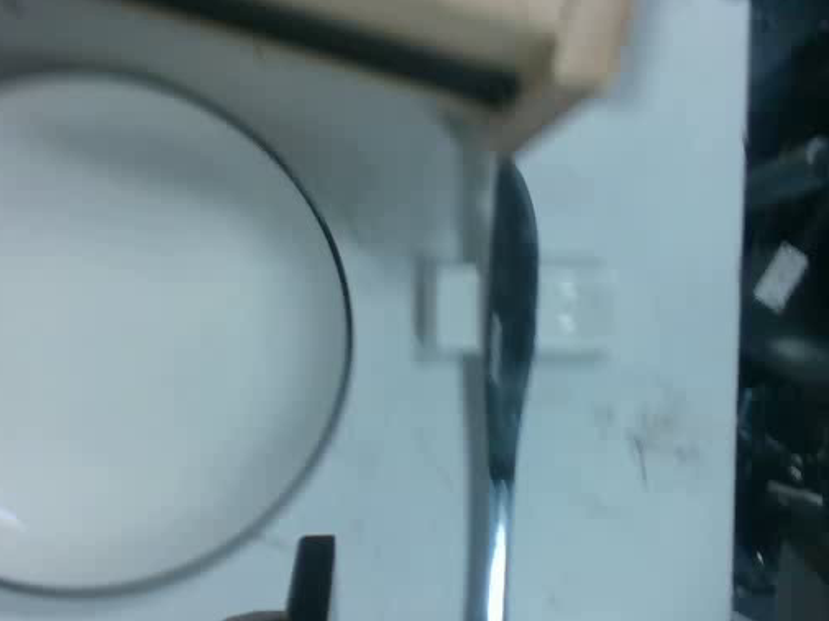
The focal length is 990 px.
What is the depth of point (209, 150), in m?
0.350
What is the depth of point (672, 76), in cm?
37.9
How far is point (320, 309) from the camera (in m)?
0.358
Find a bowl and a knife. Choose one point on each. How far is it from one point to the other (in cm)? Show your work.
Bowl: pixel (74, 322), depth ≈ 35.3 cm
Knife: pixel (503, 455), depth ≈ 37.5 cm
Difference in the image plane ≈ 16.2 cm
Depth difference = 37.5 − 35.3 = 2.2 cm
Total distance = √(difference in the image plane² + depth difference²) = √(16.2² + 2.2²) = 16.3 cm
